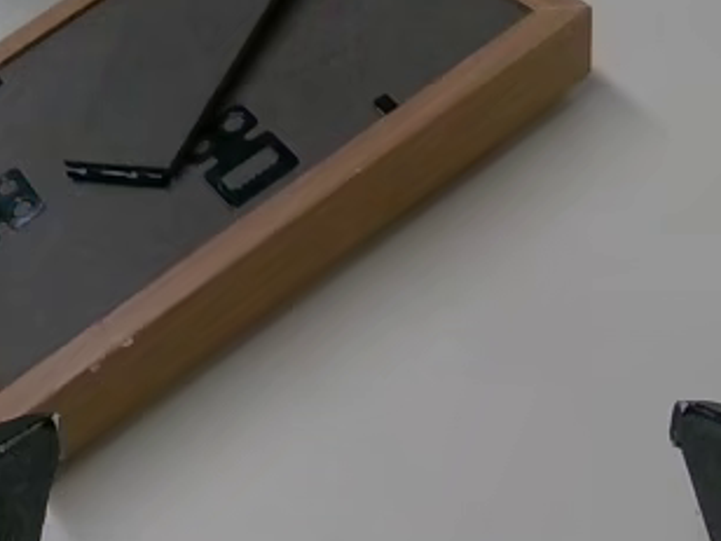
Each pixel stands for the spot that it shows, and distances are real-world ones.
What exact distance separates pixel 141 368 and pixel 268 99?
0.07 meters

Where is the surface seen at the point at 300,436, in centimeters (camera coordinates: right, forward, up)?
(-1.3, 19.3, -3.5)

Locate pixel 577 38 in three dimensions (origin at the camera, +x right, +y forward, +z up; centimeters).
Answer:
(4.9, 22.1, 5.3)

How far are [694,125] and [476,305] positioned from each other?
6.8cm

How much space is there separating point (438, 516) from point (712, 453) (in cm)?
8.7

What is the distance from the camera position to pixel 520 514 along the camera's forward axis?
0.17m

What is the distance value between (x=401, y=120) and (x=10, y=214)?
0.09 metres

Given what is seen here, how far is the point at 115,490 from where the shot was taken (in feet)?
0.63

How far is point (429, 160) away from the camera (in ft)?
0.71

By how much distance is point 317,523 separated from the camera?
18.1cm

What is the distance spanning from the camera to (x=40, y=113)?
0.23 metres

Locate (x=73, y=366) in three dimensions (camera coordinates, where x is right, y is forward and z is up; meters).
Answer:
(-0.059, 0.186, -0.020)

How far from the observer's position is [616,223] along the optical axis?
0.691 ft

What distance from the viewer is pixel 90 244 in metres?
0.20

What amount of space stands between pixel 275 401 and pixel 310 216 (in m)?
0.04

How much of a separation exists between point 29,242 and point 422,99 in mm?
95

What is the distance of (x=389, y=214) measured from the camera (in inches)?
8.58

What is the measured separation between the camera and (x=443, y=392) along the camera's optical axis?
0.19 metres
